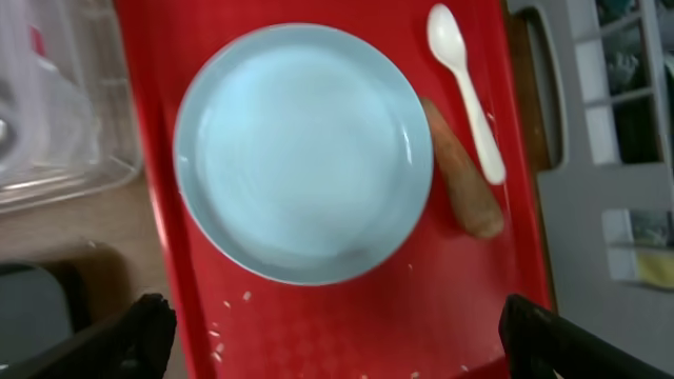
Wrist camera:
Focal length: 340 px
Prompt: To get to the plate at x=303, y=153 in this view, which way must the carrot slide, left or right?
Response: left

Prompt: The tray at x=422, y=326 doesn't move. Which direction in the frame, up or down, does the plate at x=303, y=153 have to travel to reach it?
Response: down

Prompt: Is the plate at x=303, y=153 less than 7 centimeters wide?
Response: no

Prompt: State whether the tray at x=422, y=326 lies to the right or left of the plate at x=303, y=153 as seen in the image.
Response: right

